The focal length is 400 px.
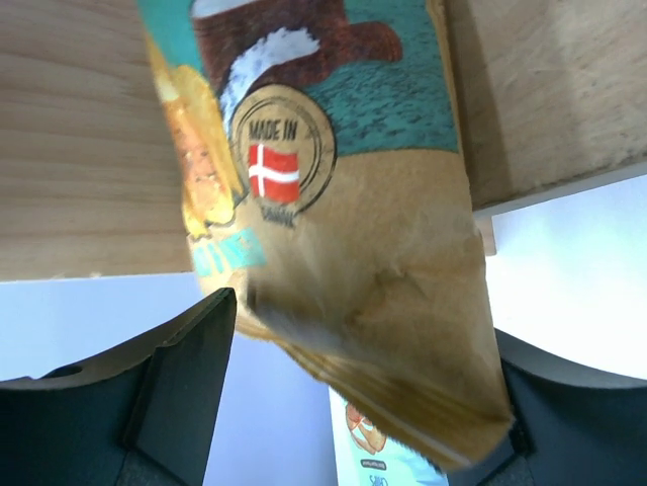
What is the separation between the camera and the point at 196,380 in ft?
0.348

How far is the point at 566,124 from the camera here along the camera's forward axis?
92 millimetres

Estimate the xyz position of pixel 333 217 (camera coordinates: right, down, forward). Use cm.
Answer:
(0.1, -0.6, 8.2)

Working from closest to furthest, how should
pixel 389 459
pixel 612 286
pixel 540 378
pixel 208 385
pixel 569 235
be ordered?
pixel 540 378 → pixel 208 385 → pixel 612 286 → pixel 569 235 → pixel 389 459

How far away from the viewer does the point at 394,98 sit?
80mm

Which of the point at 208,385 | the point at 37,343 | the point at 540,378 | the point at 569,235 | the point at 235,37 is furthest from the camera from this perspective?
the point at 37,343

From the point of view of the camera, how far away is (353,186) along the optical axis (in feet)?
0.263

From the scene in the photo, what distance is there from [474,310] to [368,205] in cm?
2.9

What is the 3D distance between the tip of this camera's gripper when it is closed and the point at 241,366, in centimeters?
54.3

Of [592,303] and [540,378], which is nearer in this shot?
[540,378]

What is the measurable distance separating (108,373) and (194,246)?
0.340 ft

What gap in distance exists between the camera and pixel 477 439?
74mm

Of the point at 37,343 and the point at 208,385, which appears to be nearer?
the point at 208,385

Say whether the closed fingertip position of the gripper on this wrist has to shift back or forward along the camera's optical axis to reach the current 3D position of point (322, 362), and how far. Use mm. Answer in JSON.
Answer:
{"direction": "back", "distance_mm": 51}

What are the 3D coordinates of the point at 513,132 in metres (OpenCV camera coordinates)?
(0.049, -0.030, 0.104)

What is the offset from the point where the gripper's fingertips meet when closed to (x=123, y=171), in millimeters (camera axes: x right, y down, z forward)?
(-116, -63, 78)

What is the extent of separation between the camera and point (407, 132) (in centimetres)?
8.0

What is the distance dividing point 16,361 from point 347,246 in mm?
609

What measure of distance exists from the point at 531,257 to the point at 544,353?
273 millimetres

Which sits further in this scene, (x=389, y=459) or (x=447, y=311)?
(x=389, y=459)

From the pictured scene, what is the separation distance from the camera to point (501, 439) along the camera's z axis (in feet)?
0.248

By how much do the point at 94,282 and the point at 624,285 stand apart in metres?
0.616

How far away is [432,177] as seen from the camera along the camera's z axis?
0.079 m

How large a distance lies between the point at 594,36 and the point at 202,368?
0.126 m

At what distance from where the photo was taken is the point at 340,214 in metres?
0.081

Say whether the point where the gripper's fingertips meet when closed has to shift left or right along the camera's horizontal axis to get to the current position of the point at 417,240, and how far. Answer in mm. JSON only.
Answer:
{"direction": "right", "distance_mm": 19}

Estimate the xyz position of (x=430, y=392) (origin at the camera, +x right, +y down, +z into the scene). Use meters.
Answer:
(0.020, 0.028, 0.077)
